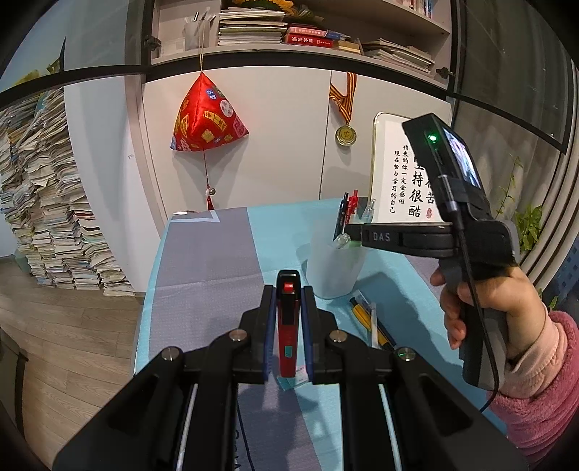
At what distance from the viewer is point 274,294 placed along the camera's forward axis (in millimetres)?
116

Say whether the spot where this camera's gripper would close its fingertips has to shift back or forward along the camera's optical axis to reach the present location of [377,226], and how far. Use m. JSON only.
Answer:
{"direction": "forward", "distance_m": 0.021}

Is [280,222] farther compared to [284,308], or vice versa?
[280,222]

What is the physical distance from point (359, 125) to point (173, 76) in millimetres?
555

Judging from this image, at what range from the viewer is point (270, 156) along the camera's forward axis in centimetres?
61.6

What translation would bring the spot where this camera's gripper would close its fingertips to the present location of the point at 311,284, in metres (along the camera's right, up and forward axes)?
(0.029, -0.031, 0.169)

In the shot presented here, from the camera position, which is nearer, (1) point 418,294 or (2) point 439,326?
(2) point 439,326

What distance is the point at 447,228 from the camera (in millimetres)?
108

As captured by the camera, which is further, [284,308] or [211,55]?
[211,55]

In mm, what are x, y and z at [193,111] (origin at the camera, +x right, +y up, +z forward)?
(-204, 261, 380)

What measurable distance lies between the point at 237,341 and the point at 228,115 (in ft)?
1.644

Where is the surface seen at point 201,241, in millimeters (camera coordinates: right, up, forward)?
(-158, -8, 373)

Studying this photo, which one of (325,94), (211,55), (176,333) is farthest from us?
(325,94)

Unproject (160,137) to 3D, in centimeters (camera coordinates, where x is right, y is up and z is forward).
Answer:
(-36.3, 27.4, 49.7)

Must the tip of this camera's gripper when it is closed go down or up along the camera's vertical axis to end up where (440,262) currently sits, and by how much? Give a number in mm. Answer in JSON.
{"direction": "up", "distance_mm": 18}

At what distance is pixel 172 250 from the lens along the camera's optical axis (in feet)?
1.145

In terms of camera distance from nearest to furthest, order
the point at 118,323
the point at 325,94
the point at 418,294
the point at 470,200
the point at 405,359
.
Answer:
the point at 405,359 → the point at 470,200 → the point at 418,294 → the point at 325,94 → the point at 118,323

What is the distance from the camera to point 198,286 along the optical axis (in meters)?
0.296

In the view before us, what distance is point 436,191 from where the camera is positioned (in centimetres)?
11.9

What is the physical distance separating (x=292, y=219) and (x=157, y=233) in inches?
18.25

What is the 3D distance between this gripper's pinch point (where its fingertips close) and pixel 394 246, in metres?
0.076

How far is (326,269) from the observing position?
0.858 feet

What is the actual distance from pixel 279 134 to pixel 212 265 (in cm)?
42.4

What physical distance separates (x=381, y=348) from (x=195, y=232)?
0.362 m

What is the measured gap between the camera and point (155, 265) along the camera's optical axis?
317mm

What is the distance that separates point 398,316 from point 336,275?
116 millimetres

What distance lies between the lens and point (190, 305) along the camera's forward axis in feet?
0.885
